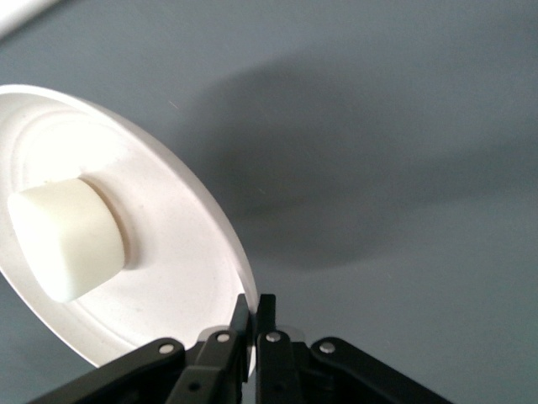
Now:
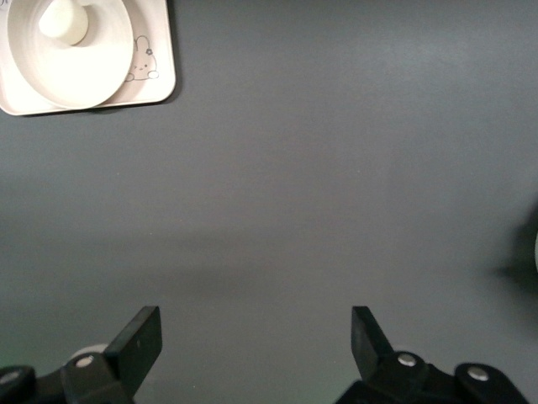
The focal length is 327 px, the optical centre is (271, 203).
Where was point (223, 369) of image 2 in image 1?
[416, 347]
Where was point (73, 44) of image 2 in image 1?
out of view
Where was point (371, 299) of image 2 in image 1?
out of view
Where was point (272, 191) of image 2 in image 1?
[501, 37]
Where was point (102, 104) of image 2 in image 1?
out of view
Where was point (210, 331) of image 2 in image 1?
[390, 306]
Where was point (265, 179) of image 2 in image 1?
[482, 15]
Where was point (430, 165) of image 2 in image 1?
out of view
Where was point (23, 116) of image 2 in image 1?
out of view
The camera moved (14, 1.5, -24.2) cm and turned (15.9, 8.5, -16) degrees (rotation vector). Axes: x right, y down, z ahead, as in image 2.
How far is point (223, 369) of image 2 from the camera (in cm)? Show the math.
Same point in image 1: (416, 347)
Lens distortion: small
With the camera's turn undone = (416, 347) rotated by (-15.9, -8.5, 16) degrees = (319, 498)
Disparity in y = 498 - 369 = 129 px
Pixels from centre = 498 - 203 = 295 px
Depth = (focal length × move down - pixels from centre × move ahead) / disparity = (327 × 1.5 - 295 × (-24.2)) / 129 = (490.5 - (-7139)) / 129 = 7629.5 / 129 = 59.1 cm
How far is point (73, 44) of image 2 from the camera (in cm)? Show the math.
Same point in image 1: out of view, so can't triangulate
Depth by eye ≈ 48.3 cm
